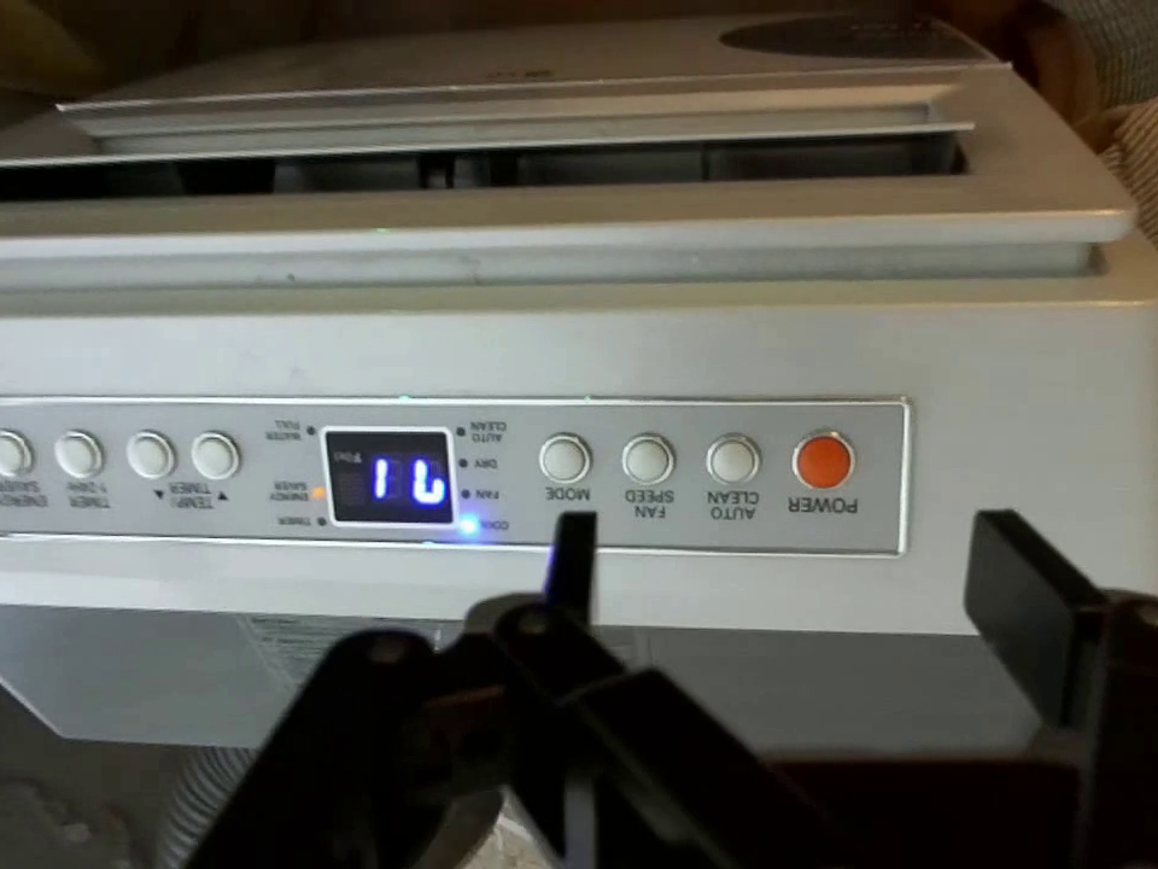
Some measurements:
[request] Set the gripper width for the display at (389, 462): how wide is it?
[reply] The true width of the display at (389, 462) is 0.041 metres.
